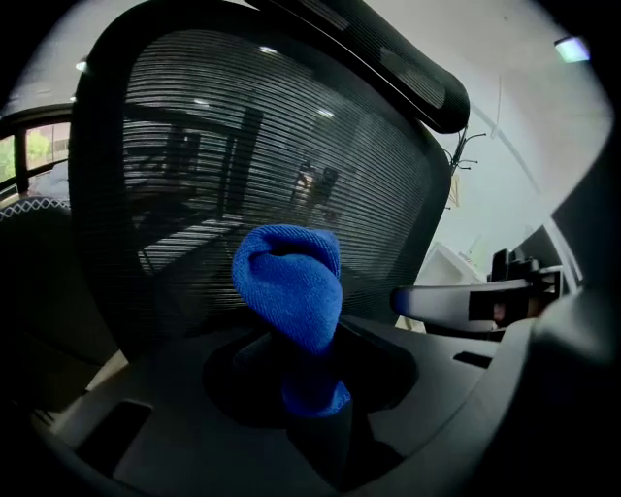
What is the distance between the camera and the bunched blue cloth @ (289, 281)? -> Roughly 7.6cm.
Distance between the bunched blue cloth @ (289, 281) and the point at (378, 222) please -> My estimate is 16.6cm.
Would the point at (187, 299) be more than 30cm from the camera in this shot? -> No
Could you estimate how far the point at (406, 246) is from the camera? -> Depth: 23.9cm.
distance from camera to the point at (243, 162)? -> Looks like 9.8cm.
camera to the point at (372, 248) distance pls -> The camera is 20.0cm from the point at (372, 248).
